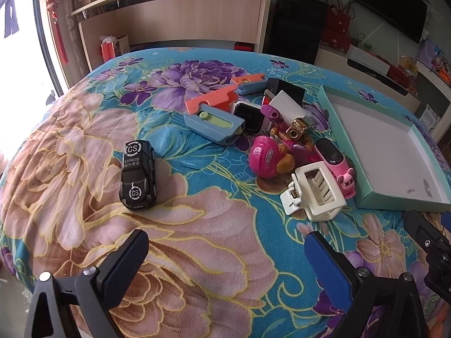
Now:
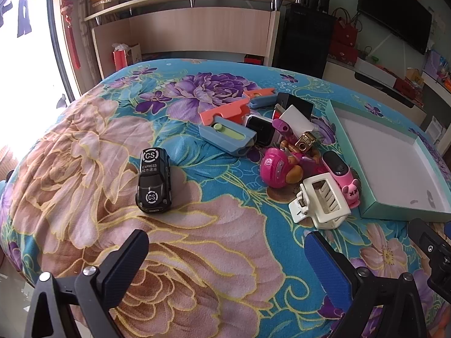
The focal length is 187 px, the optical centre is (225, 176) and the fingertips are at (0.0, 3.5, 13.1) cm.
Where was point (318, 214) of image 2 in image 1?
[312, 206]
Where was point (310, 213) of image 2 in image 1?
[303, 205]
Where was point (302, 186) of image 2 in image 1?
[294, 176]
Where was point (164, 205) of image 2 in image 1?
[148, 201]
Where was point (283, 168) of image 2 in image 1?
[274, 157]
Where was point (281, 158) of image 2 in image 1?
[271, 146]
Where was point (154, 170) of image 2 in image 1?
[136, 164]
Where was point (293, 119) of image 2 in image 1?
[284, 105]
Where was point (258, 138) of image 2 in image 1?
[246, 125]
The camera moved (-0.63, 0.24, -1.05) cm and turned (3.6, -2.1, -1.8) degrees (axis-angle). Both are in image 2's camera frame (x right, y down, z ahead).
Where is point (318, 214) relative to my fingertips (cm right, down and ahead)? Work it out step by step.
Same point in image 1: (312, 206)
Lens distortion: too large to triangulate
Depth by eye ~ 14.8 cm
Right of the camera ~ 8.3 cm
Down from the camera ~ 3.4 cm
Offset = (right, down, depth) - fingertips = (8.3, 3.4, 14.8) - (0.0, 3.5, 13.1) = (8.3, -0.1, 1.7) cm
Between the fingers? no
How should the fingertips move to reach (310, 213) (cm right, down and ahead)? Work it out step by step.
Same point in image 1: (303, 205)
Lens distortion: small
Without the rotation = (303, 205) rotated by (-3.6, 2.1, 1.8) degrees = (311, 220)
Parallax in y = 220 - 213 = 7 px, too small to triangulate
Depth by eye ~ 15.4 cm
Right of the camera ~ 7.7 cm
Down from the camera ~ 3.3 cm
Offset = (right, down, depth) - fingertips = (7.7, 3.3, 15.4) - (0.0, 3.5, 13.1) = (7.7, -0.2, 2.3) cm
Between the fingers? no
